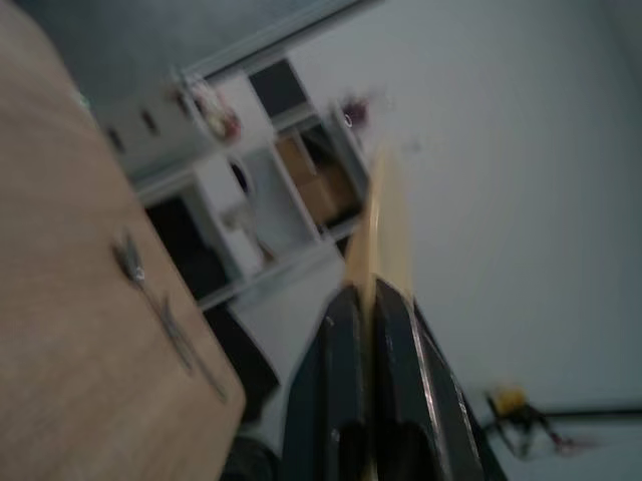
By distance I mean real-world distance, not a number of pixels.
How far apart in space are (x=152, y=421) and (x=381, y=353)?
1.145 feet

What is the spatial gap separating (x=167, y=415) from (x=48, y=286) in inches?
6.32

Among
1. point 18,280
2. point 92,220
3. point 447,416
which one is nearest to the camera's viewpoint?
point 447,416

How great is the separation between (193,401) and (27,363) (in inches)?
8.87

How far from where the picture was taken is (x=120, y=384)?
13.45 inches

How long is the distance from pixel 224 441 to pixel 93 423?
0.229 metres

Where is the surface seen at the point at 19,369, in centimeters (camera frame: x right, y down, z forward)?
(-18.4, 7.8, 24.8)

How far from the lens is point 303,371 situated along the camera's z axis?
8.0 centimetres

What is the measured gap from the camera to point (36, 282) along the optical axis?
0.304 m

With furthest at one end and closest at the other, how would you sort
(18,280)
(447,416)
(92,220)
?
(92,220), (18,280), (447,416)

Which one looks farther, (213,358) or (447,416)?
(213,358)

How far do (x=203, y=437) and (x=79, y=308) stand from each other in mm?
193

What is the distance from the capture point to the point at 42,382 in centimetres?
26.0

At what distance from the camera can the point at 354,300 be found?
9.5cm

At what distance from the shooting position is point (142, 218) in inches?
23.66

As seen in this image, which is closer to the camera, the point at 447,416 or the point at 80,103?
the point at 447,416

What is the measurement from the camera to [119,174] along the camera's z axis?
2.006 ft

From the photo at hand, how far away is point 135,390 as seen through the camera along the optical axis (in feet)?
1.178

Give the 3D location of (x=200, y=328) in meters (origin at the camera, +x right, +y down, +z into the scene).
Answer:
(-0.178, 0.125, 0.587)

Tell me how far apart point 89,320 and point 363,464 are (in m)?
0.344

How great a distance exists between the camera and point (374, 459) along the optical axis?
2.86 inches

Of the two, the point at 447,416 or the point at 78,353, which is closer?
the point at 447,416

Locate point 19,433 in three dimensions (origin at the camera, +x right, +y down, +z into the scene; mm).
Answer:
(-167, 106, 226)
